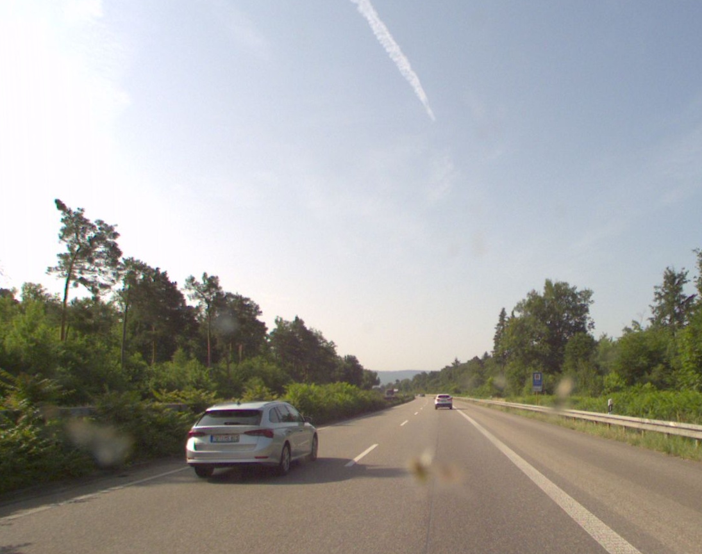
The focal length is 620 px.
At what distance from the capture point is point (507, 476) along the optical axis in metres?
10.7

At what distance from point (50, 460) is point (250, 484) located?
3.60 meters

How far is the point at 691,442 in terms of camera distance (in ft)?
44.7

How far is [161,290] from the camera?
83717 mm

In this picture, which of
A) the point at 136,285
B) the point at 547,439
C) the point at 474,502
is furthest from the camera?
the point at 136,285

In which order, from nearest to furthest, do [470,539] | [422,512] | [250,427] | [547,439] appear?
1. [470,539]
2. [422,512]
3. [250,427]
4. [547,439]

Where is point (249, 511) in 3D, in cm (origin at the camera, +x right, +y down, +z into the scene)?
(-133, 308, 810)

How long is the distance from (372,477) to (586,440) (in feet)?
31.8

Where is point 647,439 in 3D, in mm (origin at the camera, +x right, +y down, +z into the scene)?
(8130, 4304, 15621)

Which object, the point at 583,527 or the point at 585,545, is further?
the point at 583,527

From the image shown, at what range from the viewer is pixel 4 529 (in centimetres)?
767

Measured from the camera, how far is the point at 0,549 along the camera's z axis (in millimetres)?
6519

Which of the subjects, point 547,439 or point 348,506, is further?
point 547,439

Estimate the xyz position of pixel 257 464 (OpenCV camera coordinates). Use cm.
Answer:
(-152, 310, 1028)

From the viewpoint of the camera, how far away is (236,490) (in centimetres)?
1014

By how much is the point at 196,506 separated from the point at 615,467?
7876mm

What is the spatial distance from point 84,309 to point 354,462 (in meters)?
53.7

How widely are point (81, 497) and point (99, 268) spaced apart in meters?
61.5

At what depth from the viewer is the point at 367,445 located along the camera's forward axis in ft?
59.7

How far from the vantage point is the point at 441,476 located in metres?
10.9

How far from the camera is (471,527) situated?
21.3 feet

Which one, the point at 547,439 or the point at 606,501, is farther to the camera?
the point at 547,439

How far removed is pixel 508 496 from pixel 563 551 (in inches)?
128
